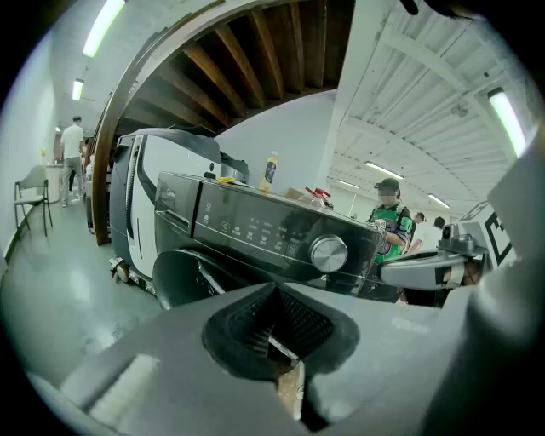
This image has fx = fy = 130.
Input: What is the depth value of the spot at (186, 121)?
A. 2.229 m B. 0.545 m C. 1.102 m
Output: C. 1.102 m
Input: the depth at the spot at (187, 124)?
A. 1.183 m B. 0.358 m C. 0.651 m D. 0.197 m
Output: A. 1.183 m
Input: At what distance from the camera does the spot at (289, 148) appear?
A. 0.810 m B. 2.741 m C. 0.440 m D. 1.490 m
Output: D. 1.490 m
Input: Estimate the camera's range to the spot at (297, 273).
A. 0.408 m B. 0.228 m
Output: B. 0.228 m
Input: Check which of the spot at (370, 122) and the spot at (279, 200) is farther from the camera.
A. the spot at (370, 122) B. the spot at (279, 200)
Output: A. the spot at (370, 122)
